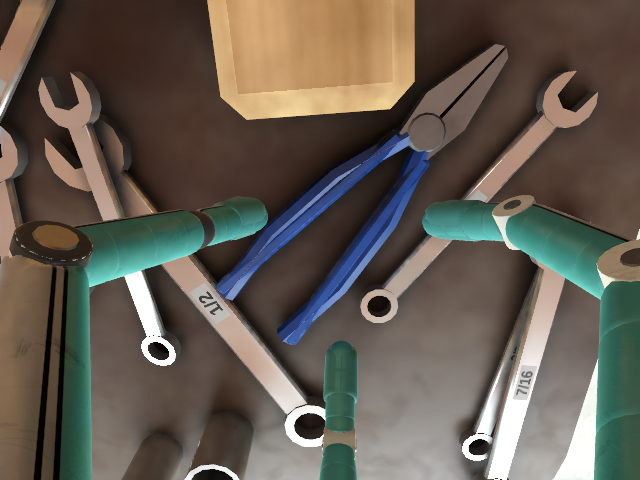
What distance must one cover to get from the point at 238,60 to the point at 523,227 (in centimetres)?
9.9

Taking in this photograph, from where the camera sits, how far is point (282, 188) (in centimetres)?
20.0

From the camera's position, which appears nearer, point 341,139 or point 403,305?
point 341,139

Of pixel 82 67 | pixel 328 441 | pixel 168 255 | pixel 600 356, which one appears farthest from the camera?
pixel 82 67

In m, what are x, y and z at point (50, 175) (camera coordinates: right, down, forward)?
(-0.132, -0.032, 0.198)

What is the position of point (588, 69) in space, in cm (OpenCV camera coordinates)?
(12.1, -7.7, 18.3)

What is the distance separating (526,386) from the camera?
220mm

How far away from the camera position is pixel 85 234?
0.09 metres

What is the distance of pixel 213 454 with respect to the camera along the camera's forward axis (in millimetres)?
210

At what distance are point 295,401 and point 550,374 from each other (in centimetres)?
14.6

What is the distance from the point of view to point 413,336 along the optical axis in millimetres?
225

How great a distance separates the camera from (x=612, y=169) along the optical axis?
19.6cm

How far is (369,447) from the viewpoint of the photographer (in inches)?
9.77

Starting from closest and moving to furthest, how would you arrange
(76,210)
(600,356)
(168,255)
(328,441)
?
(600,356), (168,255), (328,441), (76,210)

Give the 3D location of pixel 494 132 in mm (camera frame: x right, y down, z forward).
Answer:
(82, -51, 191)

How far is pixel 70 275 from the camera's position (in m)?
0.08

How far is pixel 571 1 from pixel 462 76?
0.185 feet

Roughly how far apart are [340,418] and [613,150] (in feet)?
0.58

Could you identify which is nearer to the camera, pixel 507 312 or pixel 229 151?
pixel 229 151

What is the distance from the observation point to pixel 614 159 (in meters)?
0.20

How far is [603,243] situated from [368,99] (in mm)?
79

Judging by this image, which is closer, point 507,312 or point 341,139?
point 341,139

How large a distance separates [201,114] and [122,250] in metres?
0.11
